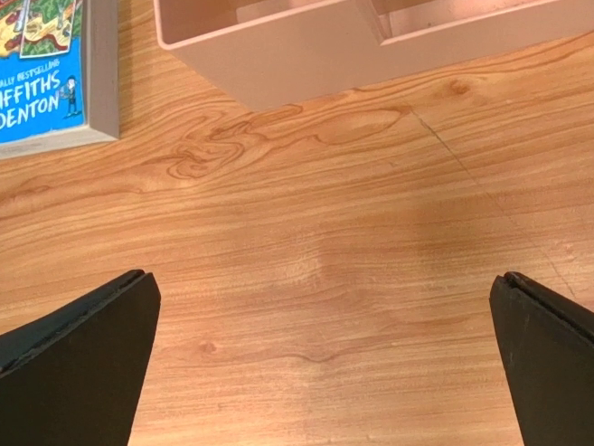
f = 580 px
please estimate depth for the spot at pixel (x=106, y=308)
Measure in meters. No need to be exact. 0.12 m
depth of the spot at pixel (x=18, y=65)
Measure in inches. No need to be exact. 13 in
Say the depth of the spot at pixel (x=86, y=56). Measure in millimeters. 319 mm
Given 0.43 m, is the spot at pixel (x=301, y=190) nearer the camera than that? Yep
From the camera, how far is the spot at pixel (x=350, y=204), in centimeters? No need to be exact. 29 cm
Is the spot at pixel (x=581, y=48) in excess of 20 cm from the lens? Yep
